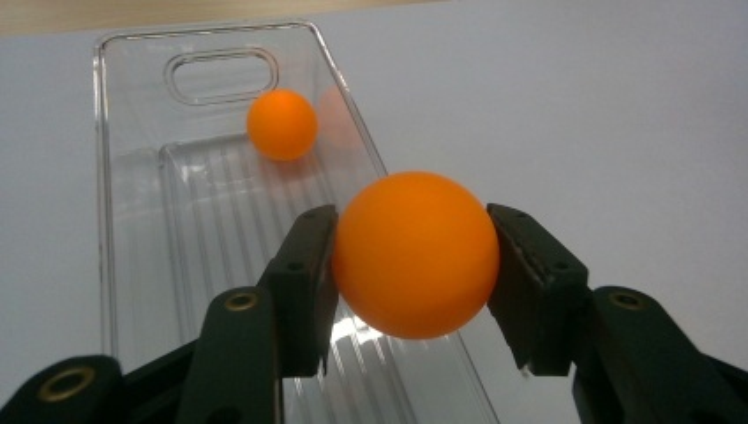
how wide the orange ball at x=281, y=117 is, in millimeters? Answer in JSON. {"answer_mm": 37}
